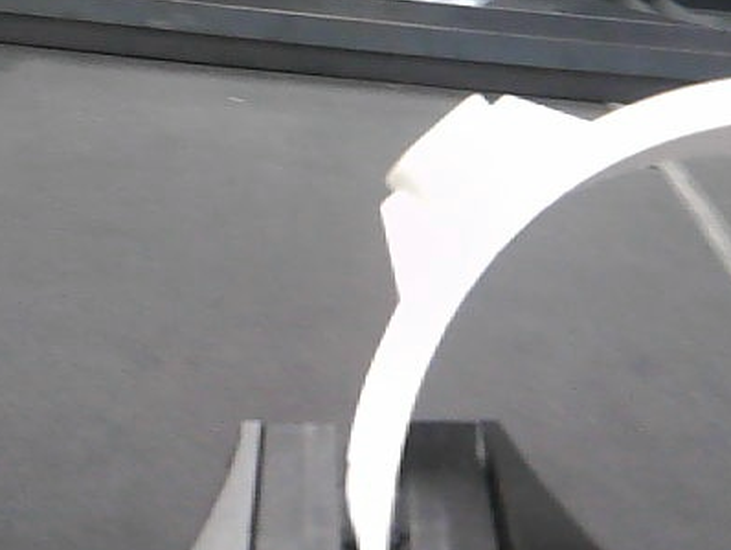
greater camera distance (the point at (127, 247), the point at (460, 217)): The point at (127, 247)
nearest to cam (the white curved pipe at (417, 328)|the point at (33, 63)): The white curved pipe at (417, 328)
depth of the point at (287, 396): 60.8 cm
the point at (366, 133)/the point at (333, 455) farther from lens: The point at (366, 133)
